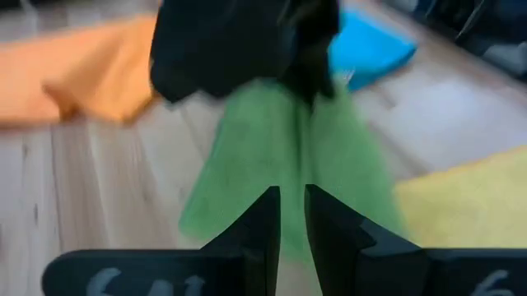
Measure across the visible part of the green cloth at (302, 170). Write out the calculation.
Real size ~ 14.3 cm
Edge pixels: (206, 163), (388, 178)
Size in pixels = sqrt((388 - 206)**2 + (178 - 163)**2) = 183 px
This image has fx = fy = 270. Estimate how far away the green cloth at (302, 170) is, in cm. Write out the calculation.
Depth = focal length * real size / size in pixels = 270 * 14.3 / 183 = 21.1 cm
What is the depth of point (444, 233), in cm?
17.1
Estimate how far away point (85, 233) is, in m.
0.197
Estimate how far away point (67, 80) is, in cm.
27.1
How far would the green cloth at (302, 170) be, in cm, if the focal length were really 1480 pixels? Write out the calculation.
Depth = focal length * real size / size in pixels = 1480 * 14.3 / 183 = 115.7 cm
